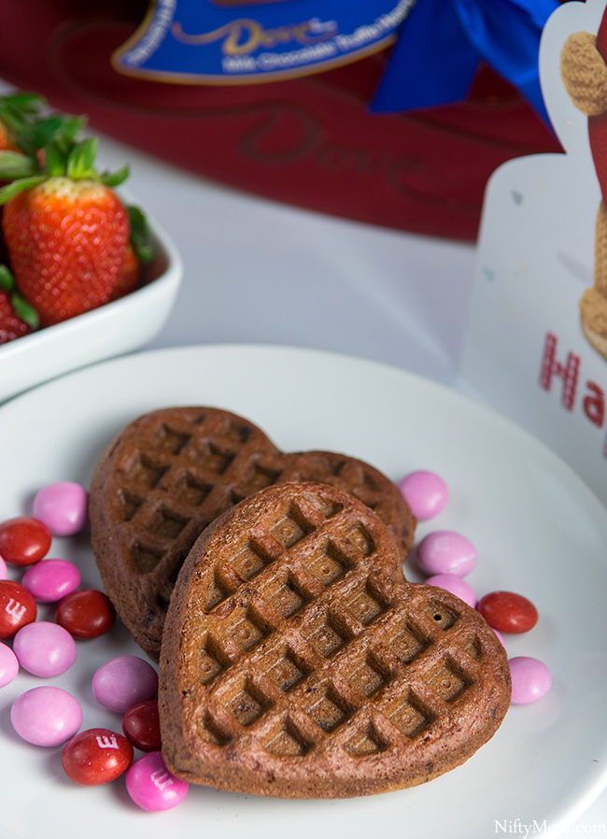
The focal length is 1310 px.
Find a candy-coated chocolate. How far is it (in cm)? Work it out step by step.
Position in the image: (46, 716)
Opposite edges: (10, 715), (81, 716)
Size in the image = sqrt((81 - 10)^2 + (716 - 715)^2) = 71 px
Real size ≈ 1.3 cm
Distance from the camera = focal length * real size / size in the image = 1310 * 1.3 / 71 = 24.0 cm
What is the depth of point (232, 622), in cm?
25.2
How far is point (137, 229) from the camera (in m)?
0.344
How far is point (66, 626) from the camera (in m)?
0.266
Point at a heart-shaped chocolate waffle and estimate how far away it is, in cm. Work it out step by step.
Position in the image: (318, 656)
Opposite edges: (173, 603), (498, 723)
Size in the image = sqrt((498 - 173)^2 + (723 - 603)^2) = 346 px
Real size ≈ 6.6 cm
Distance from the camera = focal length * real size / size in the image = 1310 * 6.6 / 346 = 25.0 cm
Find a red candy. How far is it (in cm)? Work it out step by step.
Position in the image: (96, 757)
Opposite edges: (63, 764), (132, 748)
Size in the image = sqrt((132 - 63)^2 + (764 - 748)^2) = 71 px
Real size ≈ 1.3 cm
Distance from the camera = focal length * real size / size in the image = 1310 * 1.3 / 71 = 24.0 cm
